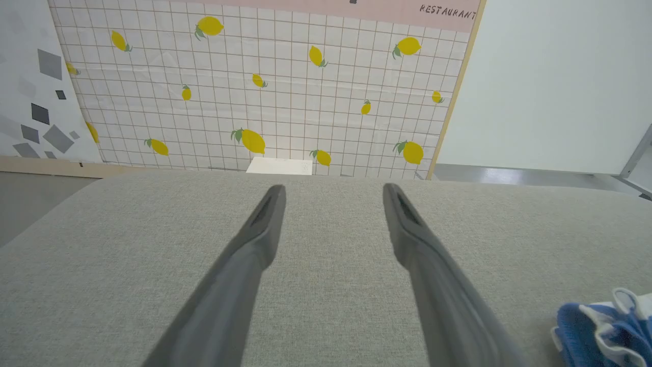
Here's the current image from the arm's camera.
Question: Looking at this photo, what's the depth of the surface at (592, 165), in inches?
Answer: Roughly 45.9 in.

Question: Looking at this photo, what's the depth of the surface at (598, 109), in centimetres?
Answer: Roughly 102.6 cm.

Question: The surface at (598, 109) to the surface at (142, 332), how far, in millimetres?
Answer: Roughly 1642 mm.

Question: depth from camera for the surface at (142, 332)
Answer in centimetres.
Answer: Roughly 17.8 cm.

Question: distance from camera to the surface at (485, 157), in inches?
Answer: Roughly 44.4 in.

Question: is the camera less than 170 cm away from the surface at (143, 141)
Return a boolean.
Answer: True

